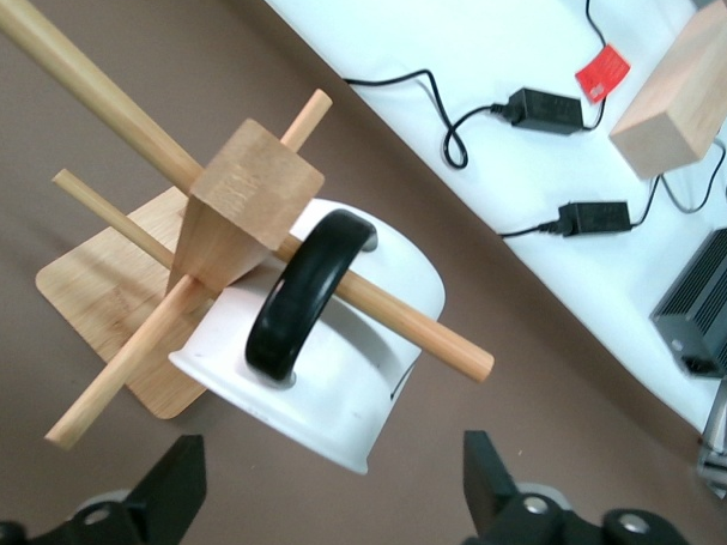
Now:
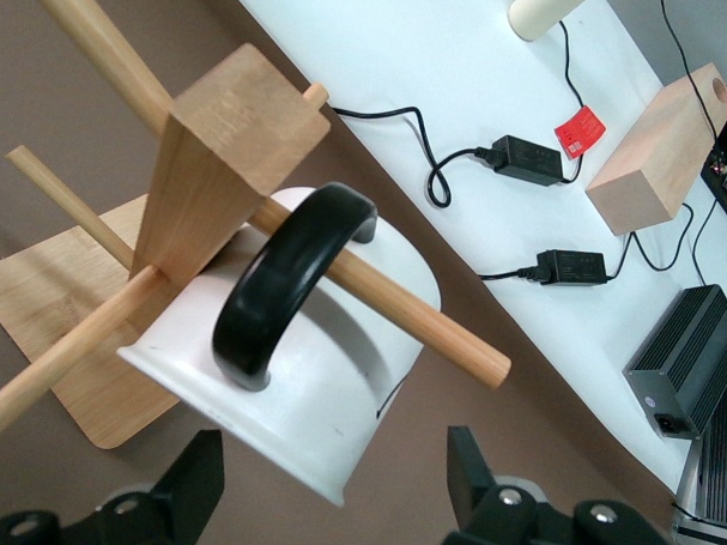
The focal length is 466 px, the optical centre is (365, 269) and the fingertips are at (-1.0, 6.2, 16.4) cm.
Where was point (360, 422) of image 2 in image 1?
[375, 405]
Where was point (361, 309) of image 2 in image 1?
[367, 317]
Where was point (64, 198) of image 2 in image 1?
[104, 211]
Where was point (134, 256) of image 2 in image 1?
[173, 267]
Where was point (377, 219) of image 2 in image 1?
[379, 233]
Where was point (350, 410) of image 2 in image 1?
[365, 396]
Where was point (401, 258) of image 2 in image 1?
[403, 260]
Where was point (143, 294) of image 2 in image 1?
[184, 301]
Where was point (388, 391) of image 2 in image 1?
[399, 376]
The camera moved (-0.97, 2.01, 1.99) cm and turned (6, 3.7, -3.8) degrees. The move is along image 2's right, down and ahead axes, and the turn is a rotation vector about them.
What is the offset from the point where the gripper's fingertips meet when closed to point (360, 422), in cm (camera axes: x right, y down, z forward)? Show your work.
Same point in image 1: (375, 405)
Lens distortion: small
With the camera's turn undone = (375, 405) rotated by (-6, -3.7, 3.8) degrees = (334, 459)
Disparity in y = 459 − 422 = 37 px
Pixels from centre = 459 − 269 = 190 px
Depth = (focal length × move down − pixels from centre × move ahead) ÷ disparity = (466 × 2.01 − 190 × 1.99) ÷ 37 = (936.66 − 378.1) ÷ 37 = 558.56 ÷ 37 = 15.1 cm
Right of the camera = (x − centre x) × depth ÷ focal length = (360 − 365) × 15.1 ÷ 466 = -0.2 cm
Down from the camera = (y − centre y) × depth ÷ focal length = (422 − 269) × 15.1 ÷ 466 = 5.0 cm
Offset = (right, down, depth) − fingertips = (-0.2, 5.0, 15.1) − (-1.0, 6.2, 16.4) = (0.8, -1.2, -1.3) cm
Would the fingertips close on that exact spot? maybe
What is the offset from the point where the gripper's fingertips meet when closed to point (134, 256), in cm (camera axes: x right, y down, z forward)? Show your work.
Same point in image 1: (173, 267)
Lens distortion: small
With the camera's turn undone = (173, 267) rotated by (-6, -3.7, 3.8) degrees = (135, 302)
Disparity in y = 302 − 256 = 46 px
Pixels from centre = 302 − 269 = 33 px
Depth = (focal length × move down − pixels from centre × move ahead) ÷ disparity = (466 × 2.01 − 33 × 1.99) ÷ 46 = (936.66 − 65.67) ÷ 46 = 870.99 ÷ 46 = 18.9 cm
Right of the camera = (x − centre x) × depth ÷ focal length = (134 − 365) × 18.9 ÷ 466 = -9.4 cm
Down from the camera = (y − centre y) × depth ÷ focal length = (256 − 269) × 18.9 ÷ 466 = -0.5 cm
Offset = (right, down, depth) − fingertips = (-9.4, -0.5, 18.9) − (-1.0, 6.2, 16.4) = (-8.4, -6.7, 2.5) cm
Would the fingertips close on that exact spot? no
